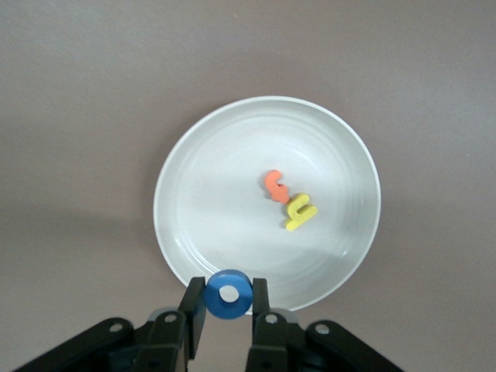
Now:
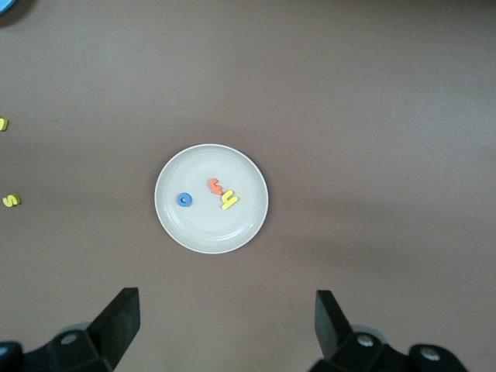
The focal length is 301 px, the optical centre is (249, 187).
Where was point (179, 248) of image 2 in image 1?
hidden
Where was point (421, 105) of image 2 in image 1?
out of view
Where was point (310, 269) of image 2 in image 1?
[423, 330]
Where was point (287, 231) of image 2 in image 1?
[394, 268]
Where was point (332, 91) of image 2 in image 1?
out of view
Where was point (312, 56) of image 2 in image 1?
out of view
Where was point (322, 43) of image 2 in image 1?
out of view
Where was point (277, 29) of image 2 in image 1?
out of view
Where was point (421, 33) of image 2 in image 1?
out of view
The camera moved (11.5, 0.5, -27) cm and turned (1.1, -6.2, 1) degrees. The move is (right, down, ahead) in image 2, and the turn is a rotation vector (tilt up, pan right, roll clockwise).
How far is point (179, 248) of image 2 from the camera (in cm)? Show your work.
Same point in image 1: hidden, so can't triangulate
Depth ≈ 57.0 cm
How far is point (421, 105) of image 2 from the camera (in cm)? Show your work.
Same point in image 1: out of view, so can't triangulate
Depth ≈ 51.0 cm
